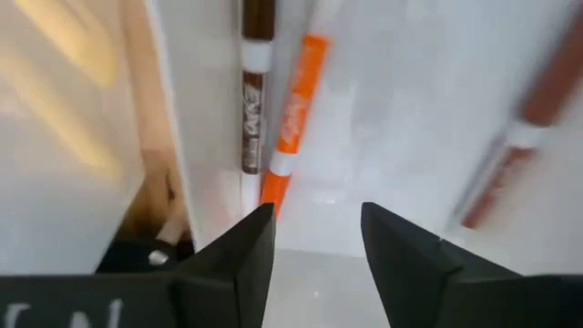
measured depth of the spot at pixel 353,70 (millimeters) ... 121
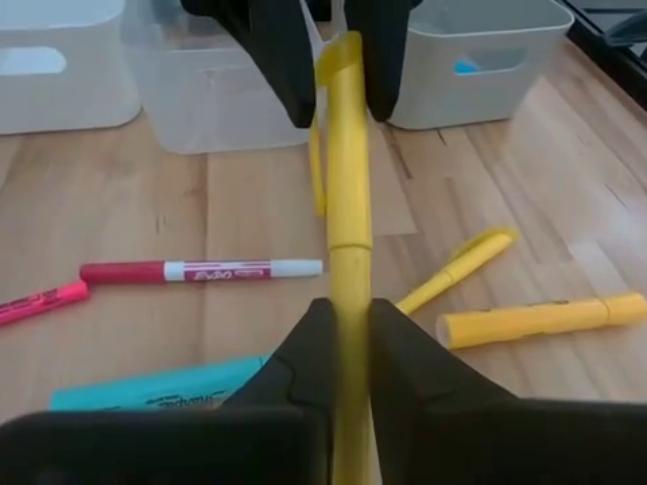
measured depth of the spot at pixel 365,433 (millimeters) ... 98
